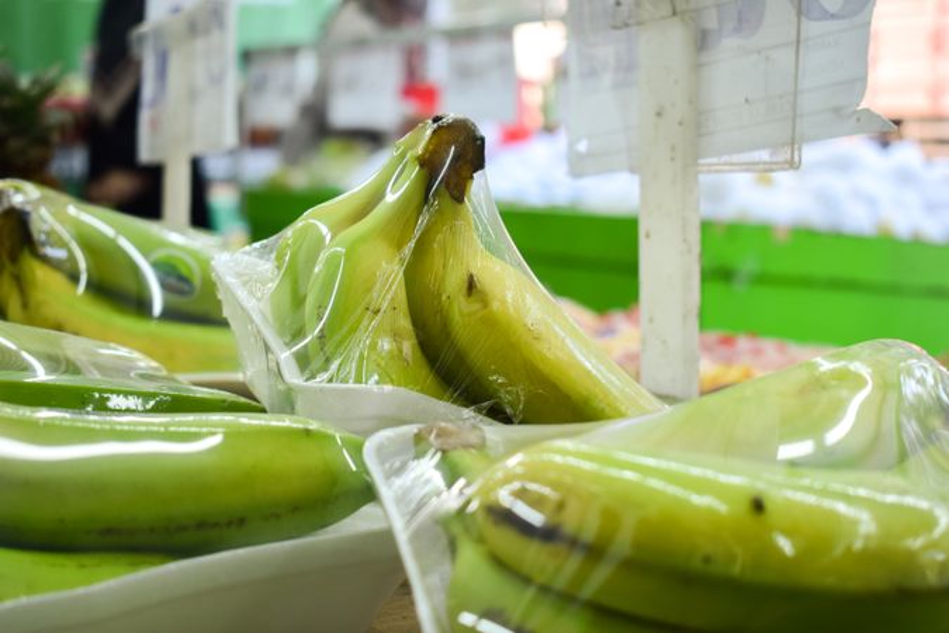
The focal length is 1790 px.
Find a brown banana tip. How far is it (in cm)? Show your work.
Position in the image: (453, 154)
Edge pixels: (452, 197), (456, 114)
Span in pixels = sqrt((456 - 452)^2 + (197 - 114)^2) = 83 px
True span: about 3.8 cm
Distance = focal length * true span / span in pixels = 1790 * 3.8 / 83 = 82.0 cm
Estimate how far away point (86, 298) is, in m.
1.112
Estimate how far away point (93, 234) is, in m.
1.120
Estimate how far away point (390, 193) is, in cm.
83.0
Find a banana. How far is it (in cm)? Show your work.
Position in the image: (506, 328)
Edge pixels: (419, 238), (594, 418)
Span in pixels = sqrt((594 - 419)^2 + (418 - 238)^2) = 251 px
True span: about 10.9 cm
Distance = focal length * true span / span in pixels = 1790 * 10.9 / 251 = 77.7 cm
